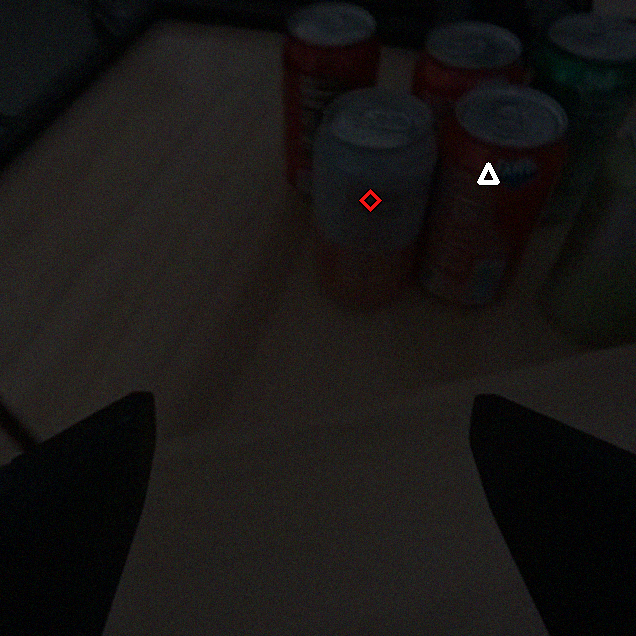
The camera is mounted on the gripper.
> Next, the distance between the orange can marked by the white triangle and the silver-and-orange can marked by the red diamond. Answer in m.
0.060 m
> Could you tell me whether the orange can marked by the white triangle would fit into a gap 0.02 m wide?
no
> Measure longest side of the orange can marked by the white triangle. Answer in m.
0.129 m
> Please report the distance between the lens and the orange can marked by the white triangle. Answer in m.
0.286 m
